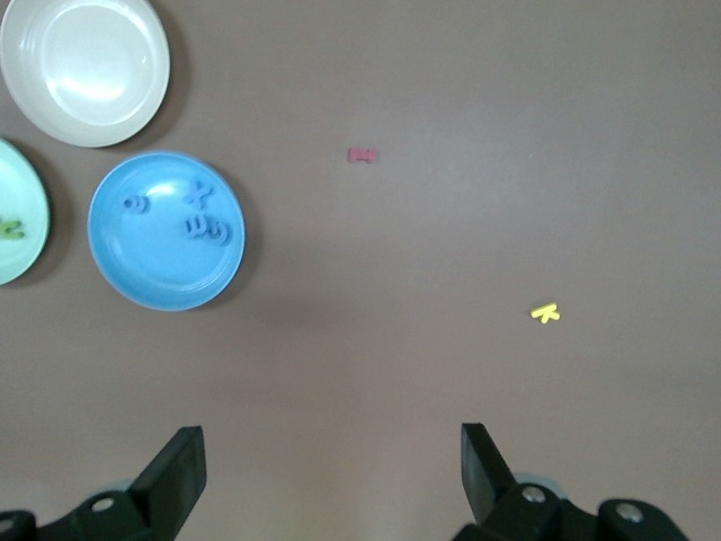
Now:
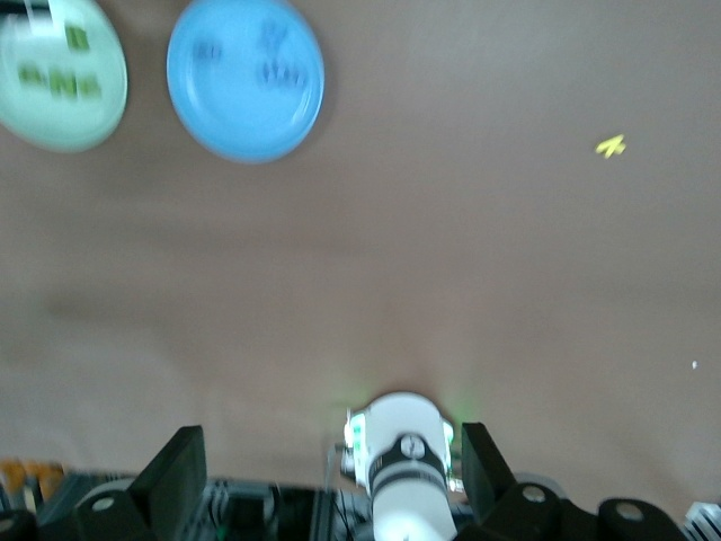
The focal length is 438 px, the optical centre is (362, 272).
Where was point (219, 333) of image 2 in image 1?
hidden
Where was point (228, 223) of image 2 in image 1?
[142, 372]
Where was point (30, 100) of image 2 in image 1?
out of view
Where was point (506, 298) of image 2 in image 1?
[445, 468]
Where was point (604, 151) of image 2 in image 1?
[540, 317]
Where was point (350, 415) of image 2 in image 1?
out of view
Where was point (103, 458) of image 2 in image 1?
out of view
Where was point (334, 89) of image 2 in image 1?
[259, 245]
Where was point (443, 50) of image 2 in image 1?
[369, 213]
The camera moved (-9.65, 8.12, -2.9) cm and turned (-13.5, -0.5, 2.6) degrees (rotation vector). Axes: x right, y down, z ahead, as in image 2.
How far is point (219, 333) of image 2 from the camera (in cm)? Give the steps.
Same point in image 1: hidden, so can't triangulate
Depth ≈ 72.5 cm
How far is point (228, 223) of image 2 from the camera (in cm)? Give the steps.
Same point in image 1: (142, 372)
Lens distortion: small
Corrected for the turn = (142, 372) rotated by (13.5, 0.5, -2.6) degrees = (155, 276)
Parallax in x = 155 - 228 = -73 px
Pixels from centre = 155 - 362 = -207 px
Depth = (focal length × move right - pixels from centre × move ahead) / parallax = (438 × (-9.65) - (-207) × (-2.9)) / (-73) = (-4226.7 - 600.3) / (-73) = -4827 / (-73) = 66.1 cm
